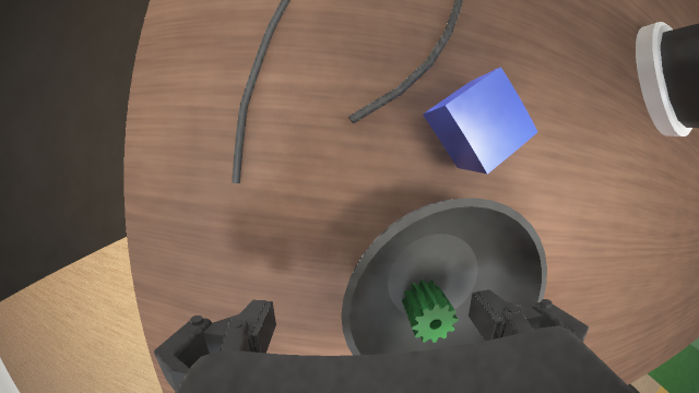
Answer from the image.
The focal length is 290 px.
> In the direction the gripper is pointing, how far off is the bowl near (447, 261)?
approximately 2.3 centimeters
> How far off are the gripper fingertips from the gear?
approximately 2.1 centimeters
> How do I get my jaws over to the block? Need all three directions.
right by 3.7 centimeters; up by 7.3 centimeters; back by 0.1 centimeters
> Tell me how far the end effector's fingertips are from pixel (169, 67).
approximately 14.6 centimeters
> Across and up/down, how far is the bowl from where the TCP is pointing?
right by 3.6 centimeters; up by 1.1 centimeters
